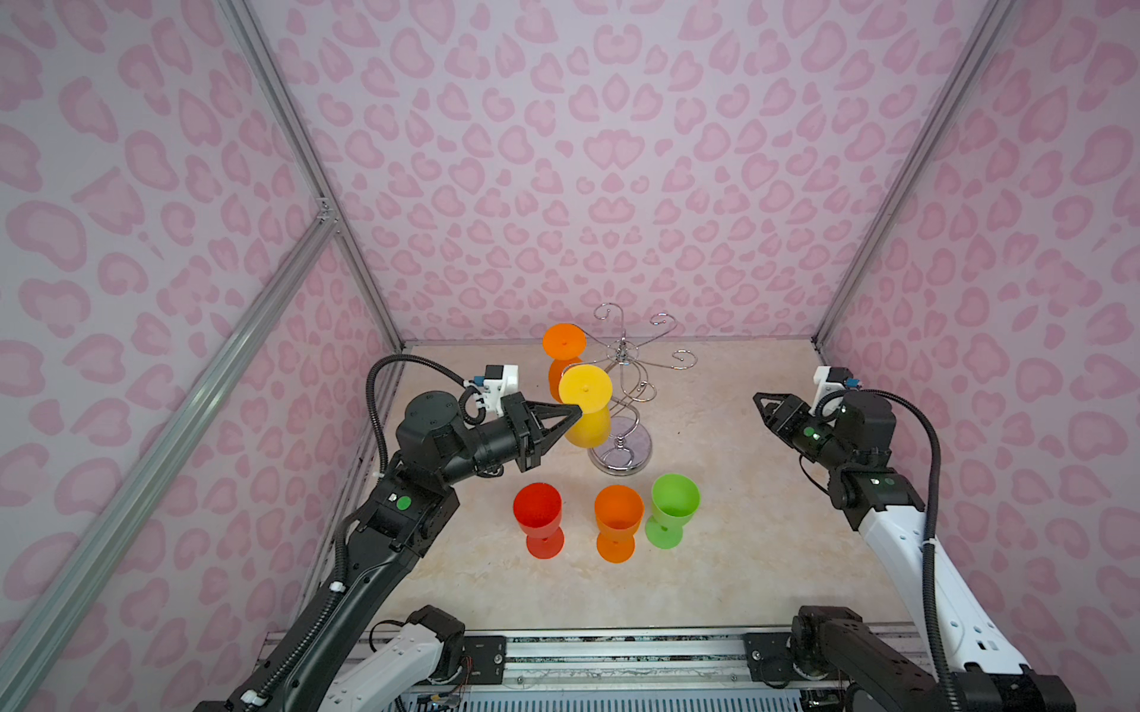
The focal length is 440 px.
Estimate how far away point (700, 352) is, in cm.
123.4
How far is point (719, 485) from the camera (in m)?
0.95
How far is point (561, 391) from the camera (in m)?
0.62
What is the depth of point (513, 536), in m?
0.89
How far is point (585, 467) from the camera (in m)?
0.99
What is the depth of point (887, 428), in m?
0.56
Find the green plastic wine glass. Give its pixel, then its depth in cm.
(675, 498), 82.4 cm
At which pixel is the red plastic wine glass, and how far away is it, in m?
(538, 507), 0.788 m
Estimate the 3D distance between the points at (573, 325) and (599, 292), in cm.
38.4
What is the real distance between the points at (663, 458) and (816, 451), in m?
0.39
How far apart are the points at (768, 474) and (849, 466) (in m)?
0.40
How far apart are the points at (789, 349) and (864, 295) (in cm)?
22.4
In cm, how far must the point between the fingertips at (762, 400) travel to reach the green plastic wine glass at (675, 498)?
23.8
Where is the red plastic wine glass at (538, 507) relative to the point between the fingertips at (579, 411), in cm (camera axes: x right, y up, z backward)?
-7.5, -18.3, -17.8
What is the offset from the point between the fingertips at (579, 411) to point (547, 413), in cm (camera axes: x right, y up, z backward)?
-4.4, -0.3, 0.4
